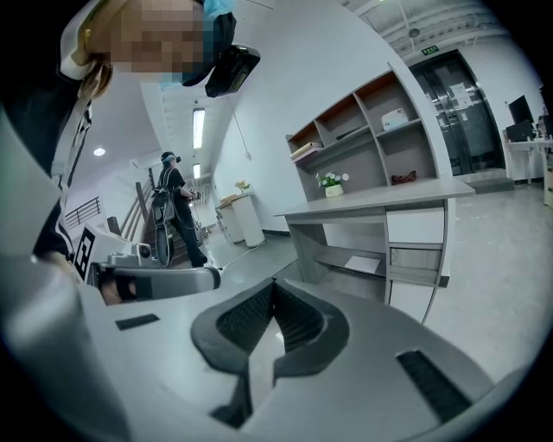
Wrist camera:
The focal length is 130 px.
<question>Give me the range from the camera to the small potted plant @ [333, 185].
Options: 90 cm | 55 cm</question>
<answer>90 cm</answer>
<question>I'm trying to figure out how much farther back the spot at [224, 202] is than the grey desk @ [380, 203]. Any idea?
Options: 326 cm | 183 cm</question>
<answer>183 cm</answer>
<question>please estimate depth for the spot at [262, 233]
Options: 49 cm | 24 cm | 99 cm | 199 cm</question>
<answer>199 cm</answer>
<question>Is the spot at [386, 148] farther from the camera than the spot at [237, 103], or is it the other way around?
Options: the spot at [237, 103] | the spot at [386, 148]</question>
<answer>the spot at [237, 103]</answer>
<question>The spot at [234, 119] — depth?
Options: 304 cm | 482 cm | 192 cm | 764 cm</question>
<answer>192 cm</answer>
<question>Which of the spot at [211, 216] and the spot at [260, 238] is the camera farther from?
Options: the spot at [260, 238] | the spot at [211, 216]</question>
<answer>the spot at [211, 216]</answer>
